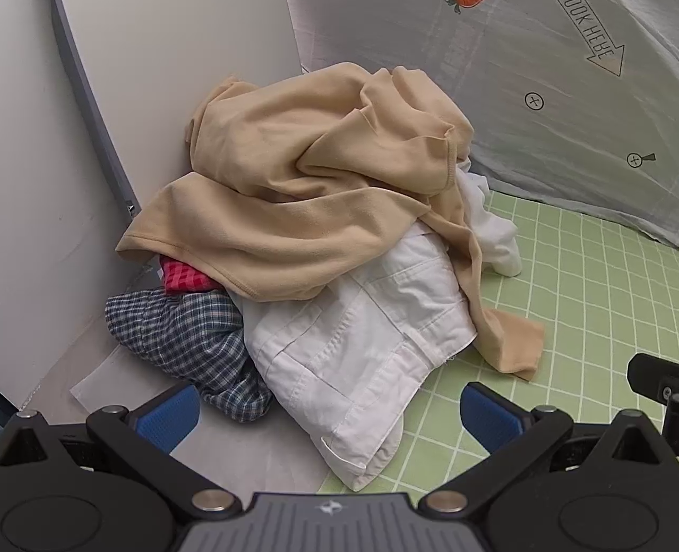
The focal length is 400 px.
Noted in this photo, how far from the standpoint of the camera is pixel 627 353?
1.244ft

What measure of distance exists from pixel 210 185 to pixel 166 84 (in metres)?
0.148

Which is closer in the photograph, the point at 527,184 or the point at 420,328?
the point at 420,328

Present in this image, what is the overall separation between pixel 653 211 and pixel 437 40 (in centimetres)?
45.5

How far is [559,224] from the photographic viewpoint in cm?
53.9

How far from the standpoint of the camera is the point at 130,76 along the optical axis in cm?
35.0

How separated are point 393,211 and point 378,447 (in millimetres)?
200

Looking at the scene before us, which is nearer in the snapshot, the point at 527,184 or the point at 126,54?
the point at 126,54

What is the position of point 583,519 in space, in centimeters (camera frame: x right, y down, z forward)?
(4.1, 3.9, 4.7)

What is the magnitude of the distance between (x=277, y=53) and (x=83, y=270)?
1.420 ft

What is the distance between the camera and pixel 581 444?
0.079 metres

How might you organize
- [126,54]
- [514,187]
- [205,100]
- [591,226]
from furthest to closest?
[514,187] → [591,226] → [205,100] → [126,54]

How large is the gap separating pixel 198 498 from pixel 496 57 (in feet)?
2.022

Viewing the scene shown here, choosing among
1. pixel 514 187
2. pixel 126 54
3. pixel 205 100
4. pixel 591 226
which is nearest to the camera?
pixel 126 54

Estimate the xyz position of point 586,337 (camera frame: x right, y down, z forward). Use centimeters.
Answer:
(29.2, 6.9, 40.1)

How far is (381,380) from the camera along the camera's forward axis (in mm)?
333

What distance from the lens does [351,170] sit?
0.342 m

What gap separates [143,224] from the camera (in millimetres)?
399

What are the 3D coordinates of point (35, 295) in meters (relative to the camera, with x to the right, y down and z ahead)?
(-0.369, 0.019, 0.381)

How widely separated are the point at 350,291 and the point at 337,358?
60 millimetres

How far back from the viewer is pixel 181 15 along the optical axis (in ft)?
1.233

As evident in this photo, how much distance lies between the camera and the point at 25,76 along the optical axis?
26.6 cm

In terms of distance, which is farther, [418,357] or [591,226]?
[591,226]
